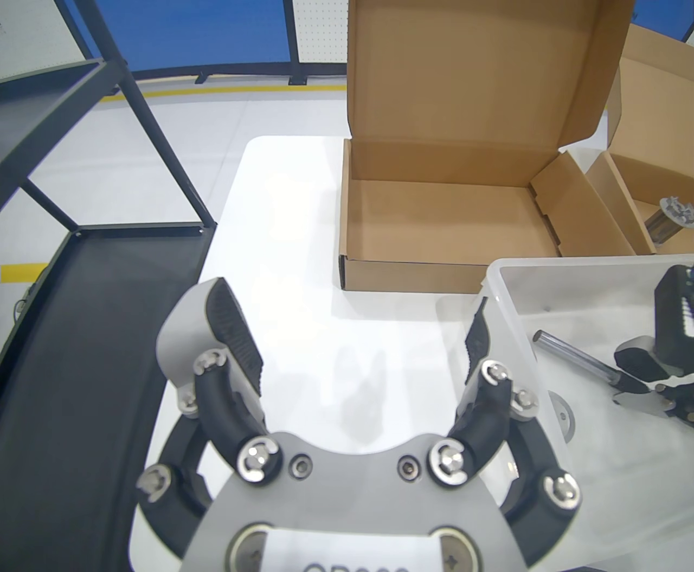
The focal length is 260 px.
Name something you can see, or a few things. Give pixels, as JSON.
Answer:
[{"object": "clear bin", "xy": [569, 264]}]

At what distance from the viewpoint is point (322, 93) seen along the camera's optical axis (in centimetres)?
181.5

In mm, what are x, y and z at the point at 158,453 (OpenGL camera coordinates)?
(-169, -152, -227)

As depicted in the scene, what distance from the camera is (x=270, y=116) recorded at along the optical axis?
1.684 meters

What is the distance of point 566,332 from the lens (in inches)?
11.16

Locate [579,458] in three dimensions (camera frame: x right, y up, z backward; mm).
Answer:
(221, -158, -219)

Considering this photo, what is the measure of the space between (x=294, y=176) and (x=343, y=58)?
6.468 ft

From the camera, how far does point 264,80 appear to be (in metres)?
1.944

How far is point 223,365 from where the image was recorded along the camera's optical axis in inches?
3.29

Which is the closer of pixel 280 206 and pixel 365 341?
pixel 365 341

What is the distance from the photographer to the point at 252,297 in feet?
1.000

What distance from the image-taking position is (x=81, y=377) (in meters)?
0.453

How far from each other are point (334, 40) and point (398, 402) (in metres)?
2.299

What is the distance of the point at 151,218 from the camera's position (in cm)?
126.7

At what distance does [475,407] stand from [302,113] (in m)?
2.033

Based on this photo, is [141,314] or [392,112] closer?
[392,112]

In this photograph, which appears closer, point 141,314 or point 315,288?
point 315,288

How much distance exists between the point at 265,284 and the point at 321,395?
14.6 cm
